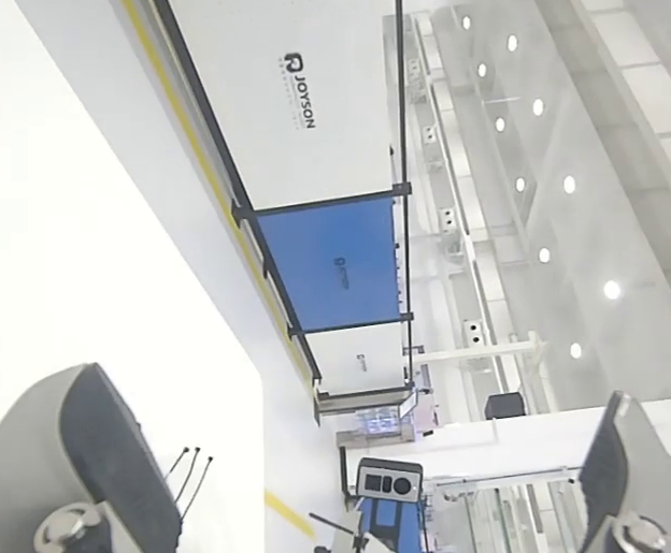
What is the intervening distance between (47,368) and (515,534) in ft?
19.788

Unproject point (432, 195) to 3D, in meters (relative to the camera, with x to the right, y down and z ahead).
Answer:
(1.282, -0.996, 6.489)

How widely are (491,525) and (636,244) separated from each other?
11.263ft

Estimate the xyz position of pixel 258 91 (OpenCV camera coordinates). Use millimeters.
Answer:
(-319, -765, 2280)

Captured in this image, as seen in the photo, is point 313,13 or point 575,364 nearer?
point 313,13

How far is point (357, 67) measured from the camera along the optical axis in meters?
2.209

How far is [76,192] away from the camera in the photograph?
1.440ft

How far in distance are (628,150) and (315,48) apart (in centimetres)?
395.5

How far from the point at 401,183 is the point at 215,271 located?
3.513ft

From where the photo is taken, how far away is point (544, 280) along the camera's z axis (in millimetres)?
5810

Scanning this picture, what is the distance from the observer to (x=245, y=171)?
257.4 cm

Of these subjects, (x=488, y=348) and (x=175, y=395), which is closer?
(x=175, y=395)

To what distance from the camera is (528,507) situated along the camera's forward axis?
514.6 centimetres

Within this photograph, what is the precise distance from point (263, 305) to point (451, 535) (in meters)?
3.936

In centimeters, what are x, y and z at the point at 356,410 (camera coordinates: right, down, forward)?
(19.9, 125.9, 434.3)

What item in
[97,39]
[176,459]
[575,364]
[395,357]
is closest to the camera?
[176,459]

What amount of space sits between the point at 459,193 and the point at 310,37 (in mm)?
4796

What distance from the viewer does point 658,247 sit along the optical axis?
4.438 m

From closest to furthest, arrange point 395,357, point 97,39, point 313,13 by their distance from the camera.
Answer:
point 97,39 → point 313,13 → point 395,357

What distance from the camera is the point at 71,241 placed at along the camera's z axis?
0.416 meters

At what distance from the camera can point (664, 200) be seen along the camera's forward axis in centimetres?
439.9

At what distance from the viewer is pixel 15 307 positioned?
1.111 feet

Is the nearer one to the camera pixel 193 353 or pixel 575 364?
pixel 193 353
